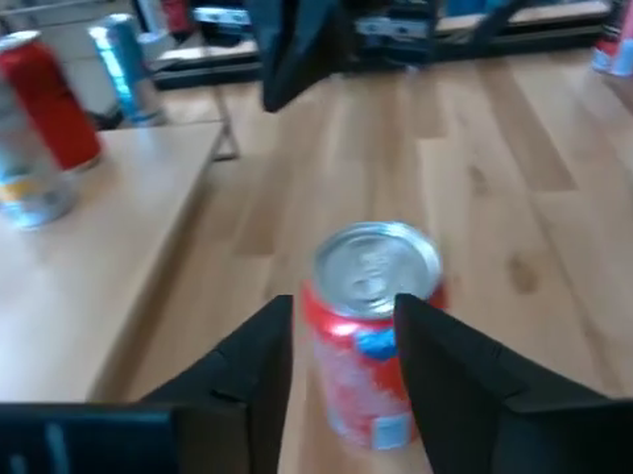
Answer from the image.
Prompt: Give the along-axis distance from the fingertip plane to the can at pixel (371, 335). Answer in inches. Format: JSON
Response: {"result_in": 1.8}

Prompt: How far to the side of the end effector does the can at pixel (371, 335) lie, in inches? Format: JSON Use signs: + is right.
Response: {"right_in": 0.5}

